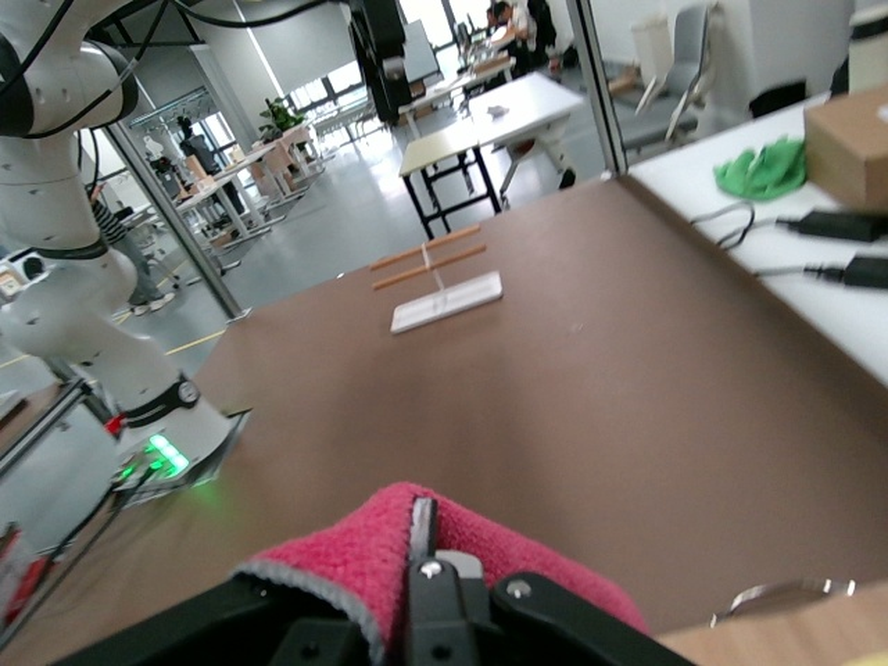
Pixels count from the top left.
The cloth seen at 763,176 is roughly 0.088 m across.
